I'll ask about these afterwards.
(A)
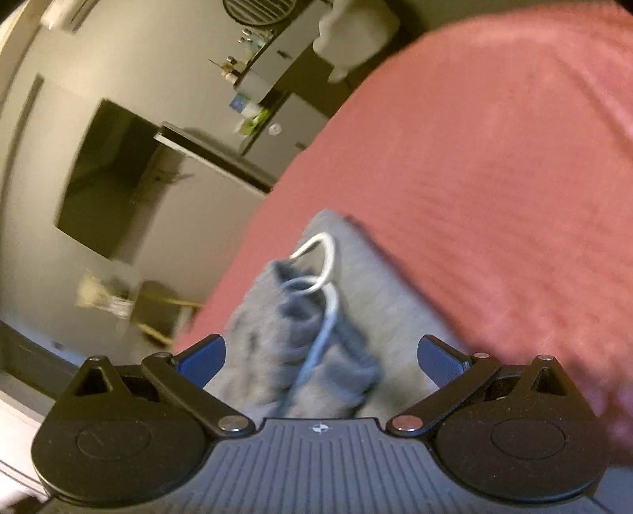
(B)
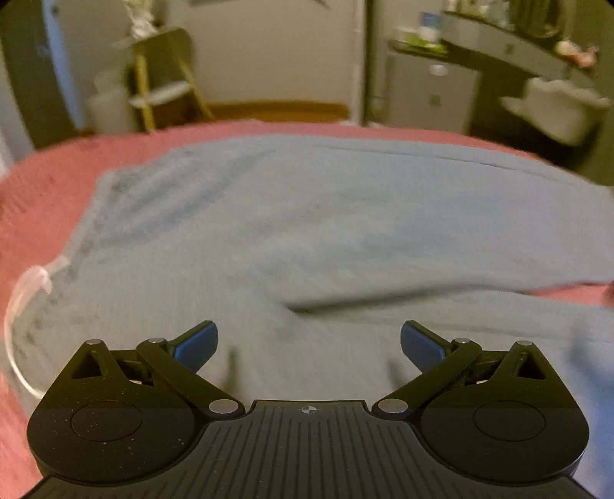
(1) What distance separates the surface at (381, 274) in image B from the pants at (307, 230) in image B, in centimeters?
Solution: approximately 6.8 cm
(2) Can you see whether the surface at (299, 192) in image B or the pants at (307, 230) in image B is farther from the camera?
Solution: the surface at (299, 192) in image B
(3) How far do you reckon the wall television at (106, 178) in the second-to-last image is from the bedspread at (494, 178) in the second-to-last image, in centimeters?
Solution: approximately 200.6 cm
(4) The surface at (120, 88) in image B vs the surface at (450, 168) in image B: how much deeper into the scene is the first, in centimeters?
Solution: approximately 91.5 cm
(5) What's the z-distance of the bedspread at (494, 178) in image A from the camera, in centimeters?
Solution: approximately 20.8 cm
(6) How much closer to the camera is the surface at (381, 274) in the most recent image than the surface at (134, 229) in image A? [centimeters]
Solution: 149.9 cm
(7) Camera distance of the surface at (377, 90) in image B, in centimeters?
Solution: approximately 116.3 cm
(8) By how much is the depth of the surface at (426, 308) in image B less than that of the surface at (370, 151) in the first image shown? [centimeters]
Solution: 17.2 cm
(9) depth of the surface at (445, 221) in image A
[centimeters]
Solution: approximately 23.7 cm
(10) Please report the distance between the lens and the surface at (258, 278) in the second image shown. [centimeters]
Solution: approximately 21.0 cm
